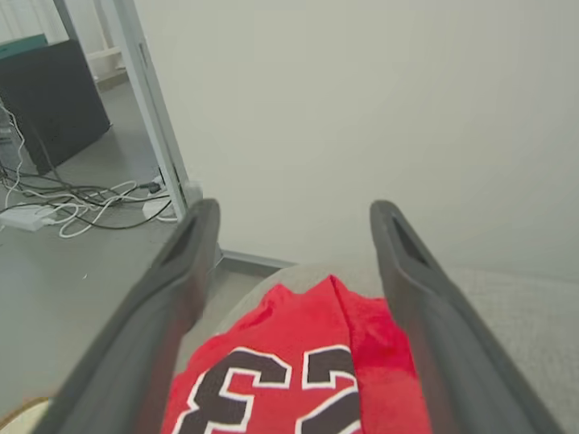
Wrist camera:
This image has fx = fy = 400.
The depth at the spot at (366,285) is 32.1 centimetres.
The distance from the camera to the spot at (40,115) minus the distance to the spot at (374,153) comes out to 103.4 centimetres.
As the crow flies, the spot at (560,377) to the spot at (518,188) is 34.5 centimetres.
